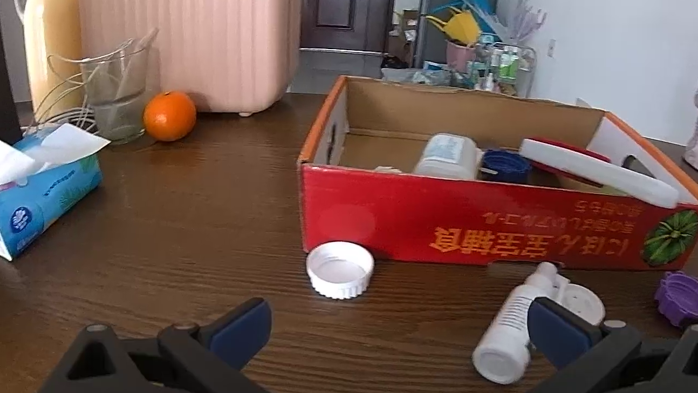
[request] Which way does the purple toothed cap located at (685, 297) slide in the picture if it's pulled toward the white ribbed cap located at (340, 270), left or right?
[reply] left
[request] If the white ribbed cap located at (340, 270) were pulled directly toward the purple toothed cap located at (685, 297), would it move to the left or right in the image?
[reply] right
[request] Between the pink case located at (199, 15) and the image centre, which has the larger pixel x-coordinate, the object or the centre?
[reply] the centre
